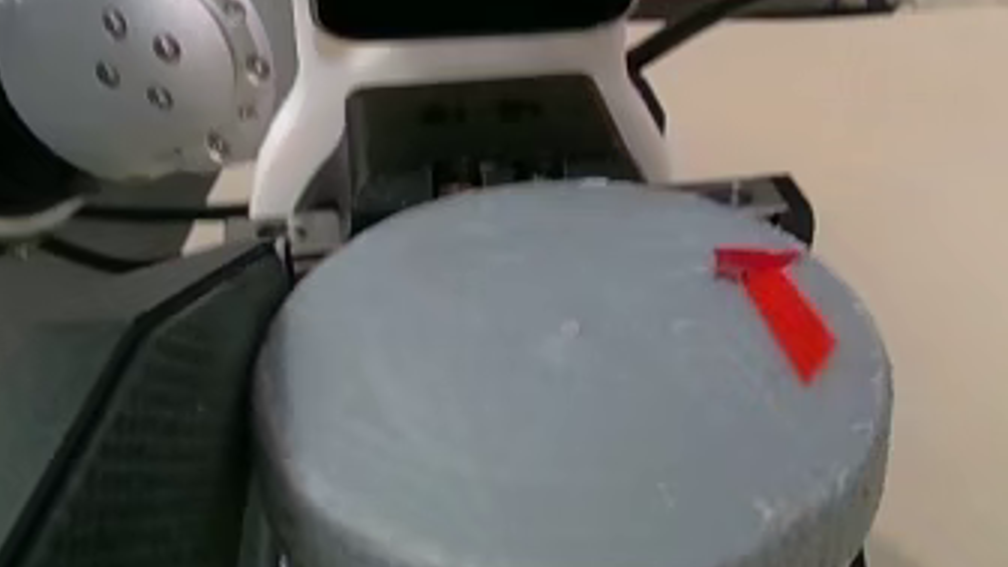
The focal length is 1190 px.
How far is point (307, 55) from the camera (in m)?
0.16
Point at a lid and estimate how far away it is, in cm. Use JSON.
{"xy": [553, 463], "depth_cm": 7.8}
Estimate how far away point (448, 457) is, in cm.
8.0
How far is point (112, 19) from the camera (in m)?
0.24
